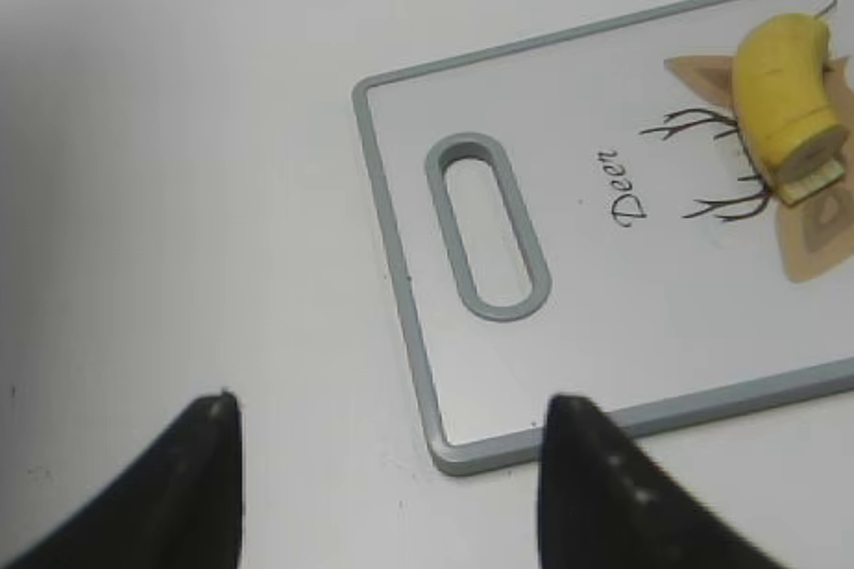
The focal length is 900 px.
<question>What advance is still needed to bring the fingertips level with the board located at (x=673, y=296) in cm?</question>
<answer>23.7</answer>
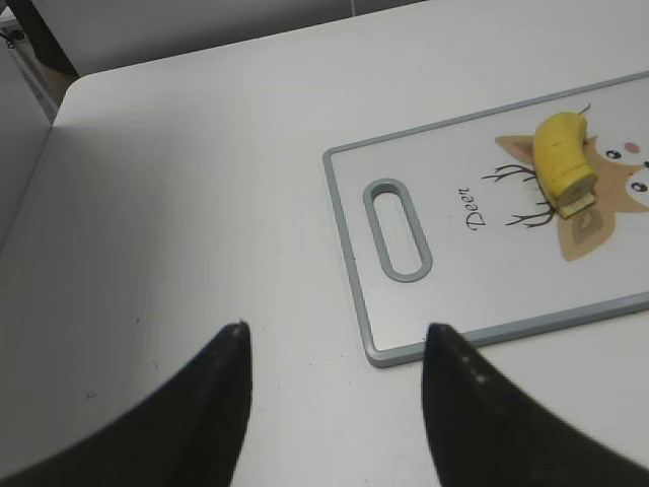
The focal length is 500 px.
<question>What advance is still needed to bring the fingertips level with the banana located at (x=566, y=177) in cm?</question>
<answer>26.8</answer>
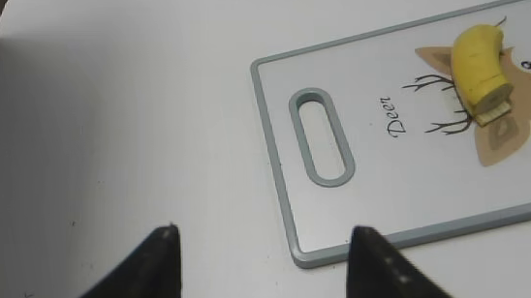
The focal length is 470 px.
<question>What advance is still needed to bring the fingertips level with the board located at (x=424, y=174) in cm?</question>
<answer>23.4</answer>
